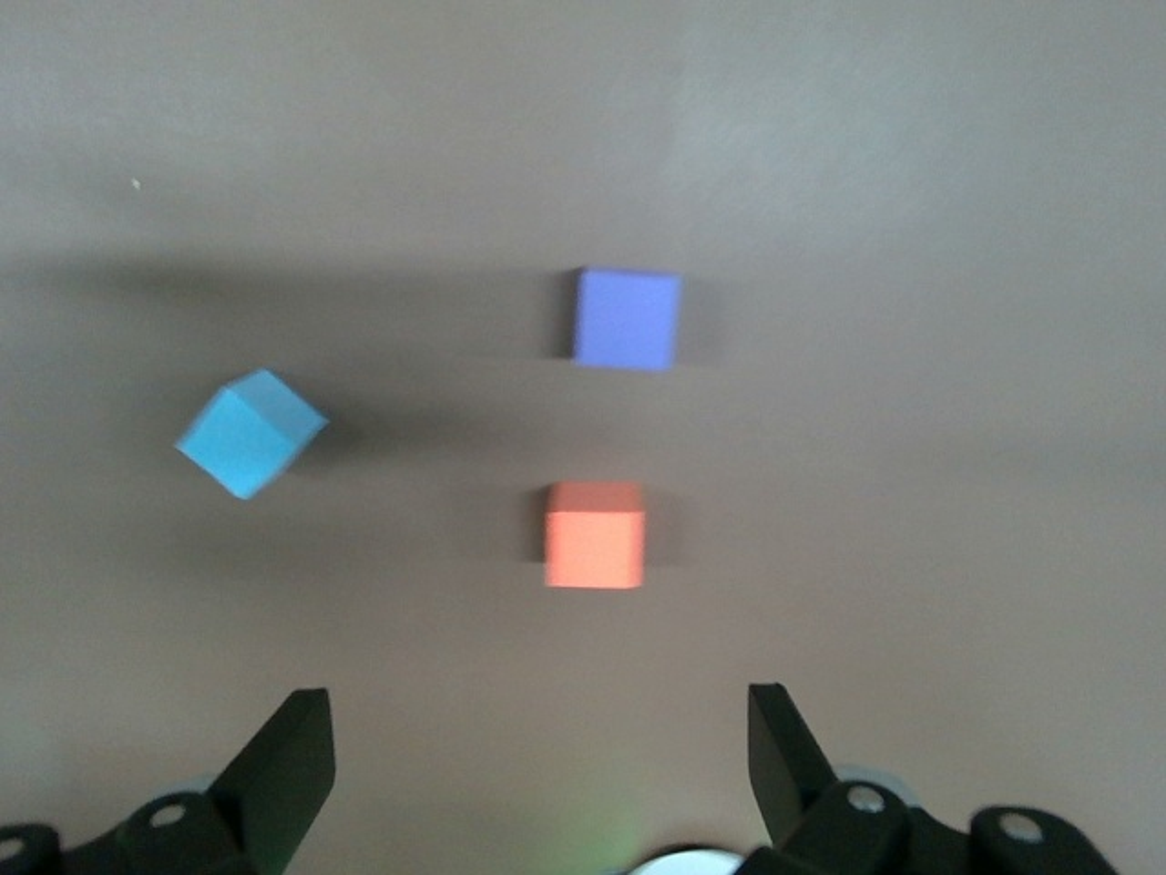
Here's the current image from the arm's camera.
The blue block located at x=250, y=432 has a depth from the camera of 48cm.
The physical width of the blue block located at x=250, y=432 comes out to 8cm.
